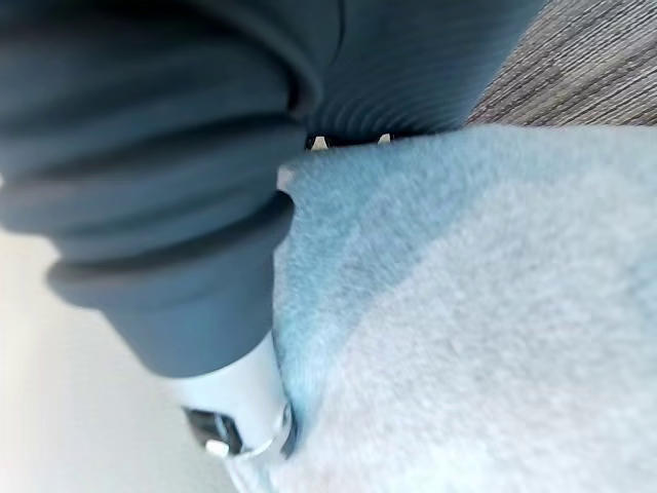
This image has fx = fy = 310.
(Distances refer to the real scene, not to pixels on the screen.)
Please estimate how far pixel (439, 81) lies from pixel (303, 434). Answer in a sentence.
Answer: I get 10.0 centimeters.
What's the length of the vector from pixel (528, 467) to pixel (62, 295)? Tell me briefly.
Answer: Somewhere around 9.9 centimeters.
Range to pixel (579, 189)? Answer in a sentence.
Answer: The camera is 7.6 centimeters from pixel (579, 189).
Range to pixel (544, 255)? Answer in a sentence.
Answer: The camera is 7.7 centimeters from pixel (544, 255).
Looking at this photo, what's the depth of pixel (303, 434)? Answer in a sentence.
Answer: Pixel (303, 434) sits about 9.1 centimeters away.
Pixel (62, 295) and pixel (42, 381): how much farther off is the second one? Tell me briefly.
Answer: Roughly 6.7 centimeters farther from the camera.
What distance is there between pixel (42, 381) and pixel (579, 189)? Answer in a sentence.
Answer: They're about 19.6 centimeters apart.
